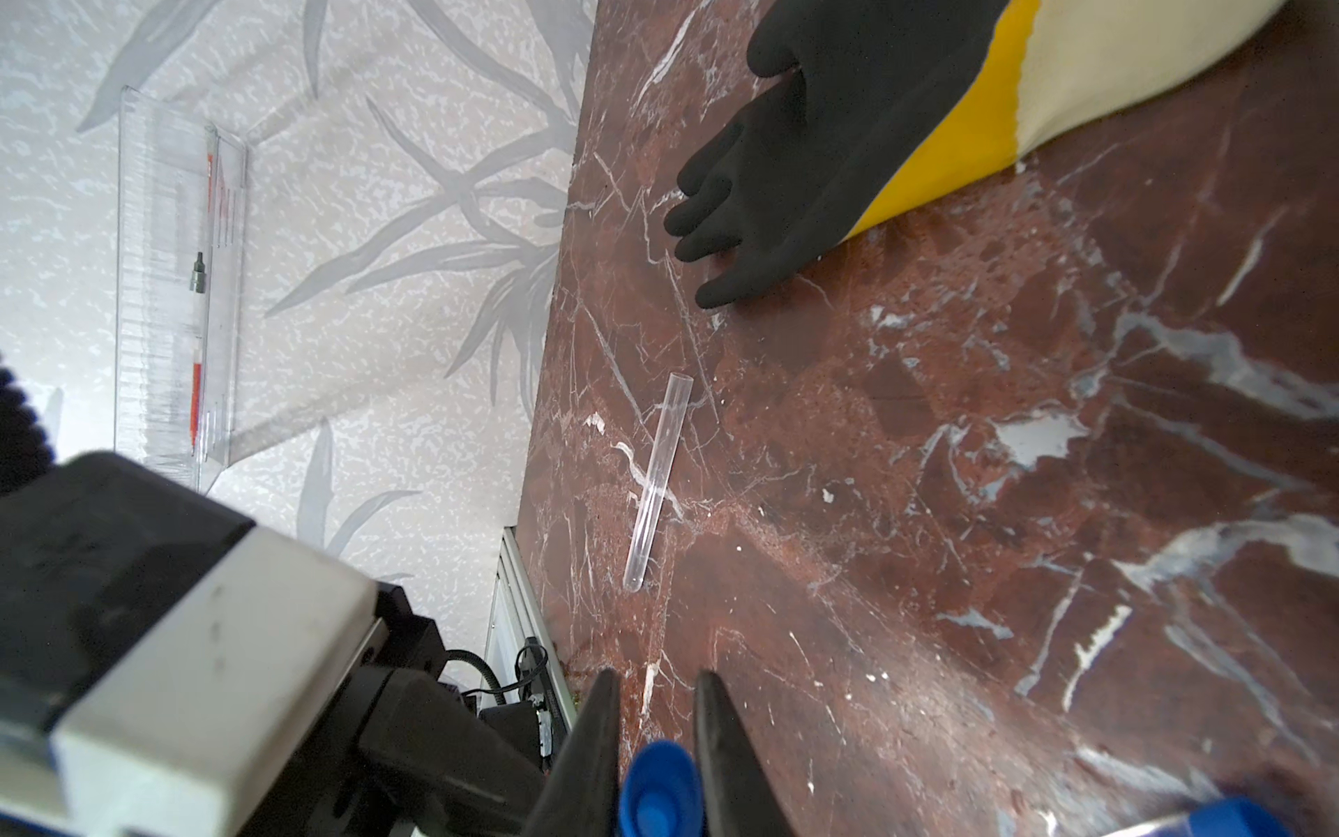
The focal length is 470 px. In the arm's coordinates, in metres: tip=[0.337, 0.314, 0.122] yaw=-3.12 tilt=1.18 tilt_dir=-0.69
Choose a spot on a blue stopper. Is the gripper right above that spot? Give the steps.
Blue stopper: at (662, 786)
Going straight down, the gripper lands at: (656, 689)
Gap right in the image ≈ 0.012 m
Gap up in the image ≈ -0.010 m
Image right, in the arm's axes = (cos(yaw), sin(yaw)) = (cos(-3.12), sin(-3.12)) = (-1.000, -0.022)
Image up, in the arm's axes = (-sin(yaw), cos(yaw)) = (0.022, -1.000)
Move = gap right · image right + gap up · image up = 0.012 · (-1.000, -0.022) + (-0.010) · (0.022, -1.000) = (-0.012, 0.010) m
Target = tip + move = (0.337, 0.314) + (-0.012, 0.010) = (0.325, 0.324) m
Length of the move = √((-0.012)² + 0.010²) = 0.016 m
Lined up (within 0.02 m)? 0.016 < 0.02, so yes
